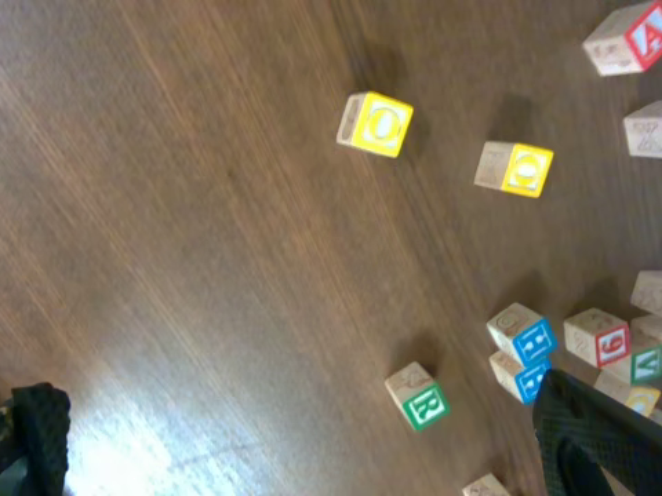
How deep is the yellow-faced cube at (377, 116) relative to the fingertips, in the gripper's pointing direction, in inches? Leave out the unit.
7.6

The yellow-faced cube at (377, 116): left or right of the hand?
right

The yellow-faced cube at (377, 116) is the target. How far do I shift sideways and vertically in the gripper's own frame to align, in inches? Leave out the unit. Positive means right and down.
(2.0, -1.1)

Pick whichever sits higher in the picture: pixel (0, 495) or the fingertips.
the fingertips

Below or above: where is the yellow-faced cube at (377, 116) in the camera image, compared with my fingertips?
above

